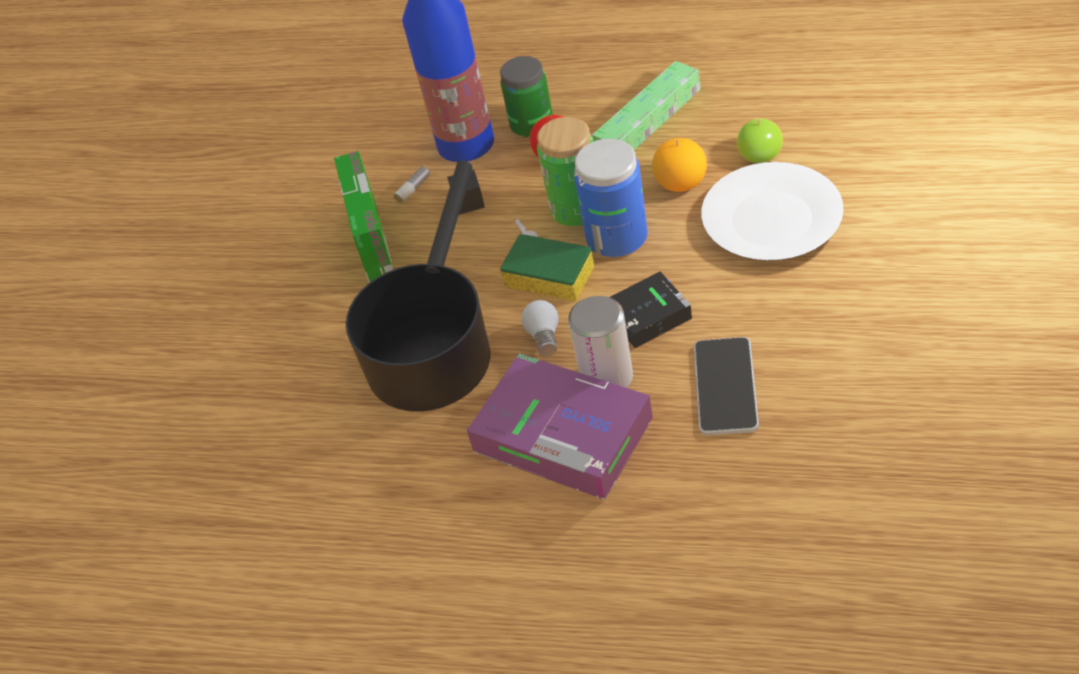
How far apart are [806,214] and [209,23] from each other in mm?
1140

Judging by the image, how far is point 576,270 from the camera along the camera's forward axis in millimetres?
1758

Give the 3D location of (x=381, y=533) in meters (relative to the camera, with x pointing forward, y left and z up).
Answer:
(1.576, 0.186, -0.231)

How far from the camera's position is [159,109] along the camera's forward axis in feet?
7.197

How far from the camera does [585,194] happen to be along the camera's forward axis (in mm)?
1738

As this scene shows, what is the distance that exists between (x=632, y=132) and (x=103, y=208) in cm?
81.5

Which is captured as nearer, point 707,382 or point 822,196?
point 707,382

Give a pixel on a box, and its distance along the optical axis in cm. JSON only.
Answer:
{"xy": [560, 425], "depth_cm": 158.4}

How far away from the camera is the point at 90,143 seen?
2161mm

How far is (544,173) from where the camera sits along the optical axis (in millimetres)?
1812

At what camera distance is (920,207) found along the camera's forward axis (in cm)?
179.0

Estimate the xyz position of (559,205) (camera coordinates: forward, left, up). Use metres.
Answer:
(1.835, -0.027, 0.180)

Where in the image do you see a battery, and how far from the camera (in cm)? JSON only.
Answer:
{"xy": [411, 184], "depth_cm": 195.1}

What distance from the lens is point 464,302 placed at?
1.744 m

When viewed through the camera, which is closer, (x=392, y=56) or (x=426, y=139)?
(x=426, y=139)

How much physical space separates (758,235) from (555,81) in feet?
1.553

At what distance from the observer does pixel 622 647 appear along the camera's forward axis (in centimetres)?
143.3

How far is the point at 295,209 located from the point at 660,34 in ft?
2.099
